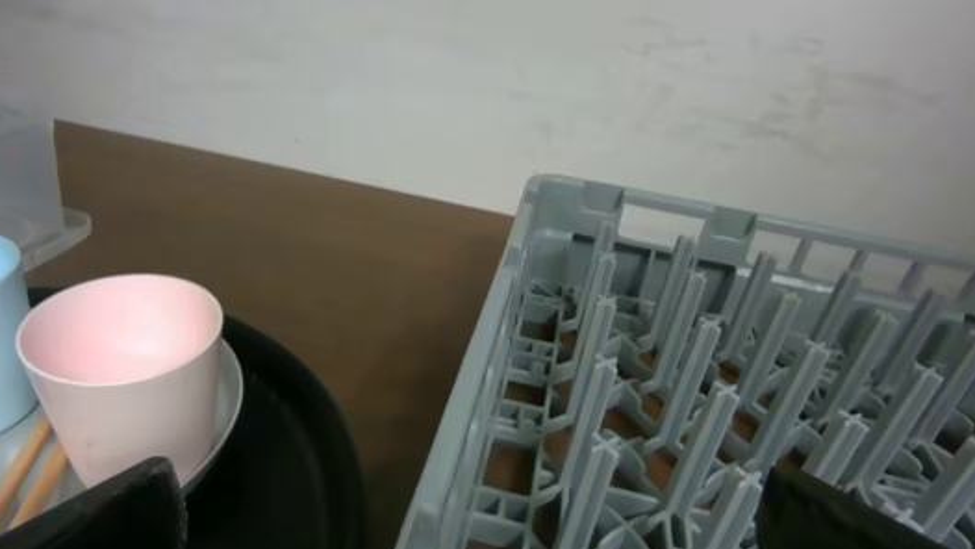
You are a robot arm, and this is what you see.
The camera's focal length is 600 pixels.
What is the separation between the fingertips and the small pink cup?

24.5cm.

